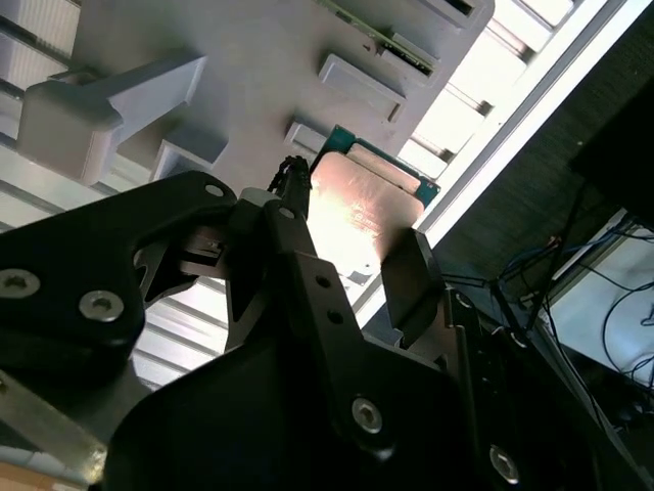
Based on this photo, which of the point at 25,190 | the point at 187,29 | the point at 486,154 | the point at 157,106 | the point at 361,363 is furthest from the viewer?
the point at 25,190

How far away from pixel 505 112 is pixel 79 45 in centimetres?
28.3

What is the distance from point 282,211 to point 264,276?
0.023 m

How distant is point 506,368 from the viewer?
0.341 feet

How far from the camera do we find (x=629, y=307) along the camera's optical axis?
1246mm

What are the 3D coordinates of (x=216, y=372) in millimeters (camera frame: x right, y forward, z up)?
(-19, 69, -22)

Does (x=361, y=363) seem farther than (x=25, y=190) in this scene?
No

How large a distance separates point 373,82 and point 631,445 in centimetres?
201.4

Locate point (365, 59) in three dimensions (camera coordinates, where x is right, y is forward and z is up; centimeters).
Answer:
(2.5, 25.3, 11.5)

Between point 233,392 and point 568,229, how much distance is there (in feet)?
4.255

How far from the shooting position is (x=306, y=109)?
0.889 feet

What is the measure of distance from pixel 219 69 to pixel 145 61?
48 mm

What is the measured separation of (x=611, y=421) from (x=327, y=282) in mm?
2085

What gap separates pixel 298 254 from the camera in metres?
0.095

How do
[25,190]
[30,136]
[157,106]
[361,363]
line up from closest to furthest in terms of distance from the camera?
[361,363] < [30,136] < [157,106] < [25,190]

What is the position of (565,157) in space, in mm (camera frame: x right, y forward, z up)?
(680, 1137, 242)

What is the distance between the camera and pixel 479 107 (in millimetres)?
276

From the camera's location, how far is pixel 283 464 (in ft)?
0.197

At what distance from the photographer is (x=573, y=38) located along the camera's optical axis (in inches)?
9.87

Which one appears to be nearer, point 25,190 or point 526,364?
point 526,364

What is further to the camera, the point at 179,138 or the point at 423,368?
the point at 179,138

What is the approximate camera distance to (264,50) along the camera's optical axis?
0.829ft

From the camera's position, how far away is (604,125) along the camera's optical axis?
108.9 centimetres
